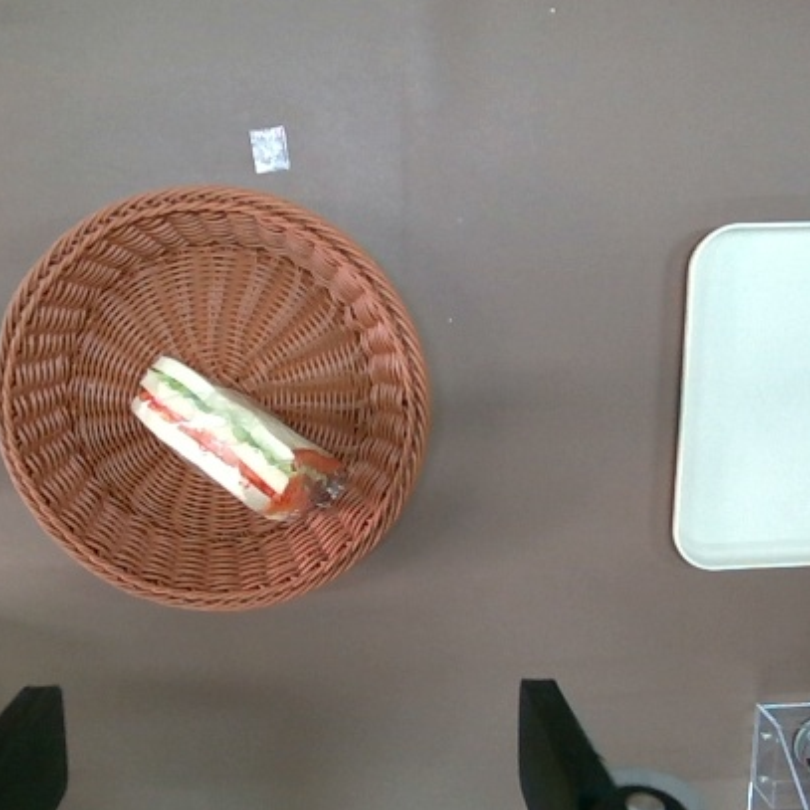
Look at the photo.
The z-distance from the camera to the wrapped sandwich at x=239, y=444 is 481 mm.
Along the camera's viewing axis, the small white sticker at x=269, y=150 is 538 mm out.
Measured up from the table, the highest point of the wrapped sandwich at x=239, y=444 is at 117 mm.
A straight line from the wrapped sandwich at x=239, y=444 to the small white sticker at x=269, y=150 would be 211 mm long.
